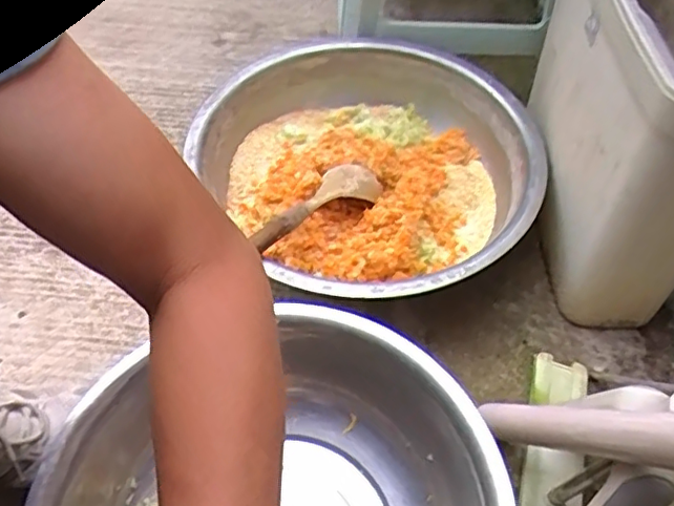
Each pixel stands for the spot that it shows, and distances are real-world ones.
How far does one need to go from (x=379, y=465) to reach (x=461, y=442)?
0.326ft

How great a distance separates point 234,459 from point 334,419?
351mm

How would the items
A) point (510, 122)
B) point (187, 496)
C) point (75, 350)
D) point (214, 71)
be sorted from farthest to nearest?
1. point (214, 71)
2. point (510, 122)
3. point (75, 350)
4. point (187, 496)

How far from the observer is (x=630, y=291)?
65.3 centimetres

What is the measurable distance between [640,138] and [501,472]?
11.01 inches

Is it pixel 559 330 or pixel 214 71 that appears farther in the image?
pixel 214 71

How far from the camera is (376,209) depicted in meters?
0.709

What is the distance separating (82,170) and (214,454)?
137mm

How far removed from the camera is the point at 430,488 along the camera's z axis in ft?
1.837

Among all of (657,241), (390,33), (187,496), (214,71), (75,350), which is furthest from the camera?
(214,71)

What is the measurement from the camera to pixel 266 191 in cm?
72.7

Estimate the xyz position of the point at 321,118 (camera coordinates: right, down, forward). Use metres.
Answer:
(-0.020, -0.176, 0.841)

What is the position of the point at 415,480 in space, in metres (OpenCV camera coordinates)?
(0.069, 0.202, 0.573)

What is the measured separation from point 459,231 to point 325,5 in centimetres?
51.2

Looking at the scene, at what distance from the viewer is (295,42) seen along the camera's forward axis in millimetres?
992

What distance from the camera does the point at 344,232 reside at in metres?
0.719

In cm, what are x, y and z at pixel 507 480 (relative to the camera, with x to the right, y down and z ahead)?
(12.9, 17.2, 48.8)

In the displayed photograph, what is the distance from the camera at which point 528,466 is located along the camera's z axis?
60.5cm

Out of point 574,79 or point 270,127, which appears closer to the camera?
point 574,79

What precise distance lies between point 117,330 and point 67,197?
43.6 centimetres

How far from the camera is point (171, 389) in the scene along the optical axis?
304mm

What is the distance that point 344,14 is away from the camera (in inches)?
34.25

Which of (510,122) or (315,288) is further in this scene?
(510,122)
